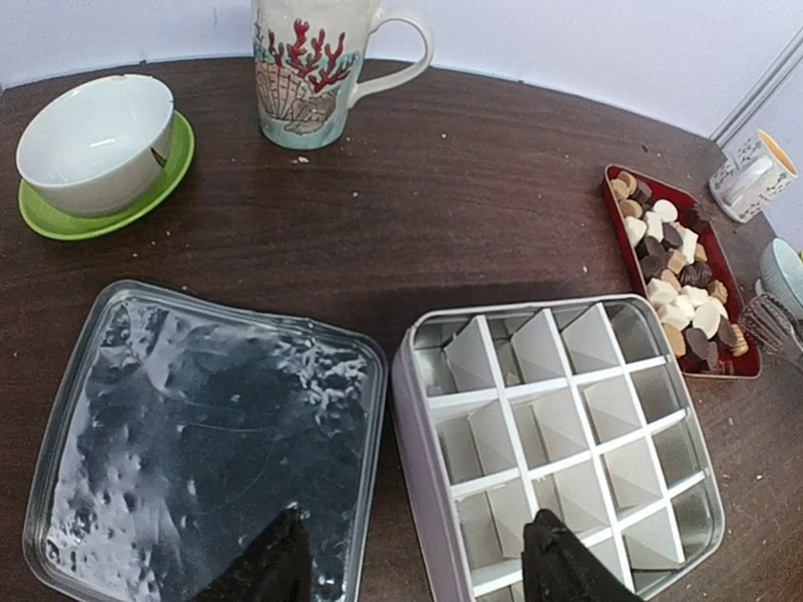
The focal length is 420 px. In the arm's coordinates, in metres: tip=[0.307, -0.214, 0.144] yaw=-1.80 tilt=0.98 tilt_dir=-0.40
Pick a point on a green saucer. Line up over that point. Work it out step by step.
Green saucer: at (54, 218)
Going straight down, the gripper lands at: (353, 534)
Error right in the picture ≈ -0.238 m
Error up in the picture ≈ 0.166 m
Picture right, in the arm's axes = (cos(yaw), sin(yaw)) = (cos(-1.80), sin(-1.80)) = (-0.227, -0.974)
Picture up, in the arm's axes = (-sin(yaw), cos(yaw)) = (0.974, -0.227)
Move = error right · picture right + error up · picture up = -0.238 · (-0.227, -0.974) + 0.166 · (0.974, -0.227) = (0.216, 0.194) m
Target = tip + move = (0.307, -0.214) + (0.216, 0.194) = (0.523, -0.020) m
Length of the move = √(0.216² + 0.194²) = 0.290 m
Lined up before the move (within 0.02 m)? 0.290 ≥ 0.02, so no
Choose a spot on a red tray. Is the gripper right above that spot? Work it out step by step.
Red tray: at (745, 366)
Going straight down, the gripper lands at: (353, 534)
Error right in the picture ≈ 0.385 m
Error up in the picture ≈ 0.129 m
Picture right, in the arm's axes = (cos(yaw), sin(yaw)) = (cos(-1.80), sin(-1.80)) = (-0.227, -0.974)
Picture up, in the arm's axes = (-sin(yaw), cos(yaw)) = (0.974, -0.227)
Move = error right · picture right + error up · picture up = 0.385 · (-0.227, -0.974) + 0.129 · (0.974, -0.227) = (0.038, -0.404) m
Target = tip + move = (0.307, -0.214) + (0.038, -0.404) = (0.345, -0.618) m
Length of the move = √(0.038² + (-0.404)²) = 0.406 m
Lined up (within 0.02 m)? 0.406 ≥ 0.02, so no
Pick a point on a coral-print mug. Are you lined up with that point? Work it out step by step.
Coral-print mug: at (310, 43)
Going straight down, the gripper lands at: (353, 534)
Error right in the picture ≈ -0.067 m
Error up in the picture ≈ 0.266 m
Picture right, in the arm's axes = (cos(yaw), sin(yaw)) = (cos(-1.80), sin(-1.80)) = (-0.227, -0.974)
Picture up, in the arm's axes = (-sin(yaw), cos(yaw)) = (0.974, -0.227)
Move = error right · picture right + error up · picture up = -0.067 · (-0.227, -0.974) + 0.266 · (0.974, -0.227) = (0.274, 0.005) m
Target = tip + move = (0.307, -0.214) + (0.274, 0.005) = (0.581, -0.209) m
Length of the move = √(0.274² + 0.005²) = 0.274 m
Lined up (within 0.02 m)? 0.274 ≥ 0.02, so no
